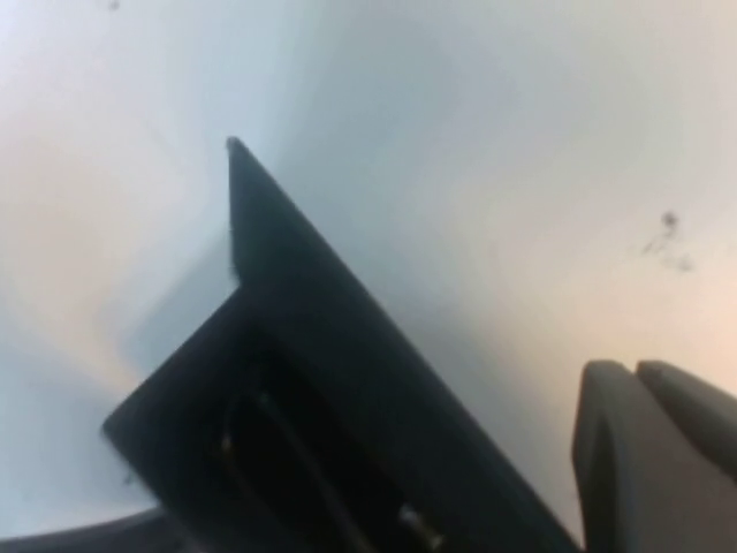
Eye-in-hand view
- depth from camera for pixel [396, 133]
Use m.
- 0.208 metres
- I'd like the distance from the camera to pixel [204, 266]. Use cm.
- 23.4 centimetres
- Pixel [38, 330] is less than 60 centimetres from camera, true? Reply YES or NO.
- YES
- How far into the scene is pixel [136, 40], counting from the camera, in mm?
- 232 millimetres
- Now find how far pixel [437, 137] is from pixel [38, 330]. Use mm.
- 163 millimetres
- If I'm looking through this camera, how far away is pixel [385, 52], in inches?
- 8.1 inches
